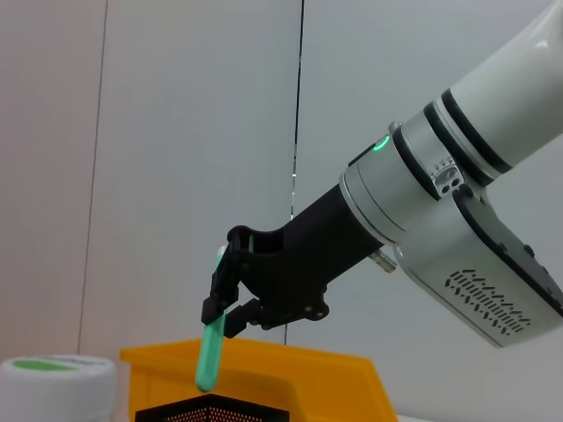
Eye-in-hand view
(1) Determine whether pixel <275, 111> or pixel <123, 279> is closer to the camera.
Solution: Pixel <123, 279>.
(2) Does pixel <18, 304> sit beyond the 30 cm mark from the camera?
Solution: Yes.
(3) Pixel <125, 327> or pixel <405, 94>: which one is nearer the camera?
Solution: Pixel <125, 327>.
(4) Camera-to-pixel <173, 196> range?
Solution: ~72.9 cm.
